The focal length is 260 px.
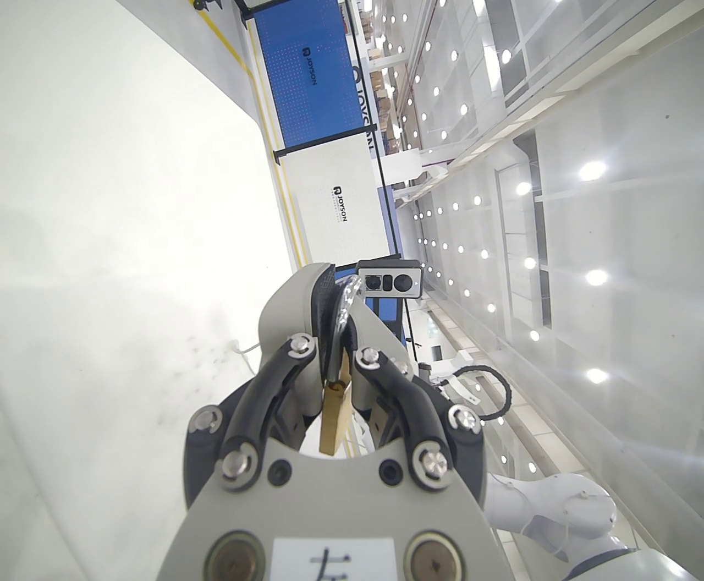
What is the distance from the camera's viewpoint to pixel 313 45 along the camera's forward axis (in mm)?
2505

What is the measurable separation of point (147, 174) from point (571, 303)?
7.23 m

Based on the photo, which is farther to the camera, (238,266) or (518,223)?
(518,223)

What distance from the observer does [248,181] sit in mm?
481

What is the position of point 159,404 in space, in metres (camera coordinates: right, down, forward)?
(-0.159, 0.099, 0.222)

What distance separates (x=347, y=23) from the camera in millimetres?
2447

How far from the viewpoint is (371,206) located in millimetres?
2895

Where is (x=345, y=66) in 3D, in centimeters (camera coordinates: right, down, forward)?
(3.3, -225.6, 254.2)

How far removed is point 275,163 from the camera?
2840mm

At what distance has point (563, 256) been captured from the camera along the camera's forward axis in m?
5.39

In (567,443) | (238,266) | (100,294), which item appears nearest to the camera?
(100,294)

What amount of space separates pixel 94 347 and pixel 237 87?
8.944ft

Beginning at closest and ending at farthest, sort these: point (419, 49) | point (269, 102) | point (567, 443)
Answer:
point (269, 102), point (567, 443), point (419, 49)

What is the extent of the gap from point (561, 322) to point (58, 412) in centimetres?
751.0

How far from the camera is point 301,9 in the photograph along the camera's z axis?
95.49 inches

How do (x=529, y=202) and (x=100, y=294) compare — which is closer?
(x=100, y=294)

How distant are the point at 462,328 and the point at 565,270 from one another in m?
3.19

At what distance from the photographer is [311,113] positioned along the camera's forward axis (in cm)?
269.0

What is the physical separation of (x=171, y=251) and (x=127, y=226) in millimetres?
50

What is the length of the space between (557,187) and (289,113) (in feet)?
18.47

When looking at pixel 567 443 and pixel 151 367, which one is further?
pixel 567 443

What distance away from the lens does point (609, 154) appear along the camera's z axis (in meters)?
4.13

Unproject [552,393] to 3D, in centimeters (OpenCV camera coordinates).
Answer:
(495.9, 240.8, 592.2)
